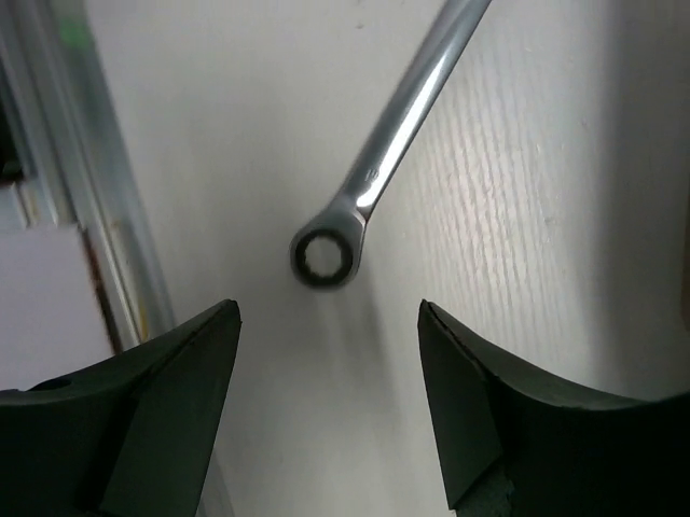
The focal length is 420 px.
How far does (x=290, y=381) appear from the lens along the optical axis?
0.229 metres

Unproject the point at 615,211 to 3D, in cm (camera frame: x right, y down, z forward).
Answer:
(13.1, -2.6, 20.3)

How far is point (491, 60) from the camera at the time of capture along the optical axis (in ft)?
0.649

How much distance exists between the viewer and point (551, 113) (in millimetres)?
199

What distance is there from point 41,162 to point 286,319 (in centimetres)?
15.6

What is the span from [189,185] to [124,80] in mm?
62

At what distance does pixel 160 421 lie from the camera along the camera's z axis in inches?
3.47

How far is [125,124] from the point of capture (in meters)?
0.217

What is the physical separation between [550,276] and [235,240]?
0.161 meters

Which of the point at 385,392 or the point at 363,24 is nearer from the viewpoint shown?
the point at 363,24

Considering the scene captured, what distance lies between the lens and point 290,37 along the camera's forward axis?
204 millimetres

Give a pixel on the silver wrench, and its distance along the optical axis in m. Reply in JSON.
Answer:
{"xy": [372, 183], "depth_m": 0.210}

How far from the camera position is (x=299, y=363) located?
0.227m

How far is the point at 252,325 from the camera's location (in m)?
0.226

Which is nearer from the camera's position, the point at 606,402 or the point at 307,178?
the point at 606,402

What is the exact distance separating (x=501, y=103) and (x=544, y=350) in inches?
4.93

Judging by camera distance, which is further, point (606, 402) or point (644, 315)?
point (644, 315)

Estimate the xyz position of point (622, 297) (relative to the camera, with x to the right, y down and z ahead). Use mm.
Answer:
(138, 16, 209)
